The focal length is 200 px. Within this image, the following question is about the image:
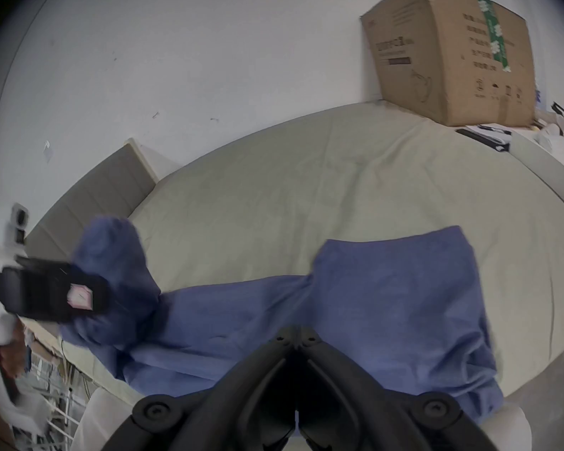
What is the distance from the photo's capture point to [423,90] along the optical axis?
1.584 ft

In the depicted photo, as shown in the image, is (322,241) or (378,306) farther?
(322,241)

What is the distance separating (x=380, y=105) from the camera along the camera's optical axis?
76.2 cm

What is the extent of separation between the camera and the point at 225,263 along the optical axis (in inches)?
12.10

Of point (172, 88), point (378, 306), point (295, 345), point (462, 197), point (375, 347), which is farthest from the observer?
point (172, 88)

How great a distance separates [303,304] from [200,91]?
1.21m

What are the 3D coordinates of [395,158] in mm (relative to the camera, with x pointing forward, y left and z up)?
(361, -229, 143)

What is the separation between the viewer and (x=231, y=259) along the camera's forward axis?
0.31 meters

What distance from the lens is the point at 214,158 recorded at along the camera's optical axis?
3.060 feet

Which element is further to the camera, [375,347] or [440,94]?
[440,94]

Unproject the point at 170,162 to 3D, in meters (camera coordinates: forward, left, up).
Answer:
(1.197, 0.742, 0.429)

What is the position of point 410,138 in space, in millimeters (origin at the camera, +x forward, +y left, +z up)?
(412, -316, 225)

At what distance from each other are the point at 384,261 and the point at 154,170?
4.976ft

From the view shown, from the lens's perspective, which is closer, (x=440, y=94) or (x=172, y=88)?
(x=440, y=94)

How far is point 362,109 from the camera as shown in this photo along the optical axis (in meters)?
0.77

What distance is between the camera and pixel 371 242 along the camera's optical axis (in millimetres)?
197

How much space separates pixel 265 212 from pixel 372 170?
0.21m

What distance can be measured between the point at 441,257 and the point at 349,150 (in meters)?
0.37

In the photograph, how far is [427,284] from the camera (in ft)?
0.45

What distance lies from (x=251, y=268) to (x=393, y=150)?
384 mm

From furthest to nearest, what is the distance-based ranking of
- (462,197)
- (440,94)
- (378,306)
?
(440,94) > (462,197) > (378,306)

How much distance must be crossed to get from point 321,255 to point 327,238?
0.06 m

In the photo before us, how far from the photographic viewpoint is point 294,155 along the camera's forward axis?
54.1 centimetres
